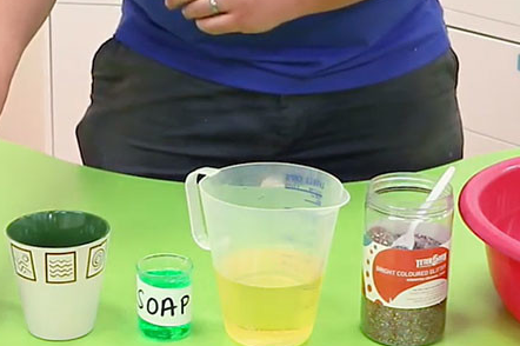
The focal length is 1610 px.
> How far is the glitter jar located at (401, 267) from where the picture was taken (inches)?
Depth: 50.1in.
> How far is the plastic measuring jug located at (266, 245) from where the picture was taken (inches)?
Depth: 51.7in.
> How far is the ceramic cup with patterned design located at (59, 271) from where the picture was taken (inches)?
Depth: 51.2in.
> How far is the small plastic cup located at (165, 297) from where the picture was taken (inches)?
Depth: 52.0in.
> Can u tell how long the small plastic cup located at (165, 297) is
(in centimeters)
Somewhere around 7.2cm.
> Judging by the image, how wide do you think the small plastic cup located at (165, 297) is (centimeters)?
I'd put it at 4.5cm.
